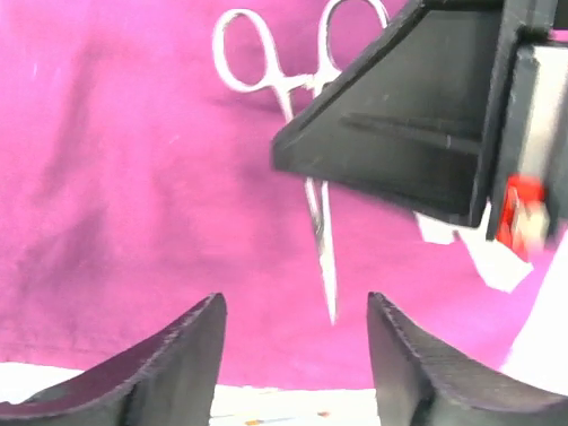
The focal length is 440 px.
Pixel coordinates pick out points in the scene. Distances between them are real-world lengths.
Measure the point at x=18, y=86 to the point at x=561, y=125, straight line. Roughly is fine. distance from the point at x=18, y=86 to the point at x=561, y=125 is roughly 189 millimeters
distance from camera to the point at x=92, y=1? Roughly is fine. Judging by eye, the point at x=92, y=1 is 181 millimeters from the camera.
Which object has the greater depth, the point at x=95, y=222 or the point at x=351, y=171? For the point at x=95, y=222 versus the point at x=351, y=171, the deeper object is the point at x=95, y=222.
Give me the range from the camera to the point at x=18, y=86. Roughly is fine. Judging by eye, the point at x=18, y=86 is 181 millimeters from the camera.
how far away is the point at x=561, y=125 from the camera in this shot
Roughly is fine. The photo places the point at x=561, y=125 at a depth of 89 millimeters.
